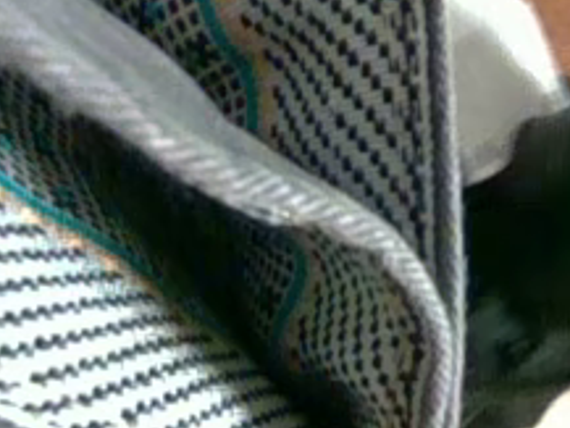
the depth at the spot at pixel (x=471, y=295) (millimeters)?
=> 206
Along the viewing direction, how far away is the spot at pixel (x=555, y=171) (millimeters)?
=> 193
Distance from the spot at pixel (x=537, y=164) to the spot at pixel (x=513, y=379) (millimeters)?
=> 52
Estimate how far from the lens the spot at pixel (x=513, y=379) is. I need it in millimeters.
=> 198
